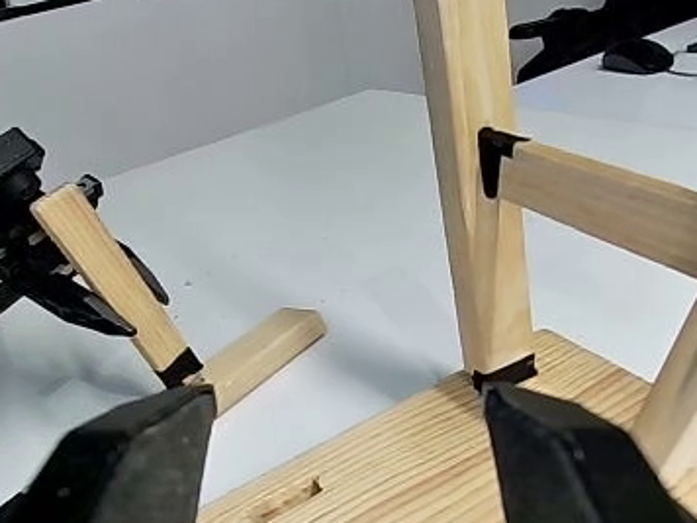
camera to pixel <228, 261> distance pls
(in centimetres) Pixel <228, 261> sits about 57.5 centimetres away.
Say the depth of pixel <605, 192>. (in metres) About 0.219 metres from the camera.
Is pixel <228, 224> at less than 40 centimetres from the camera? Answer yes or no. no
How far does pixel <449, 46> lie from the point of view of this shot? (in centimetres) Somewhere near 25.9 centimetres.
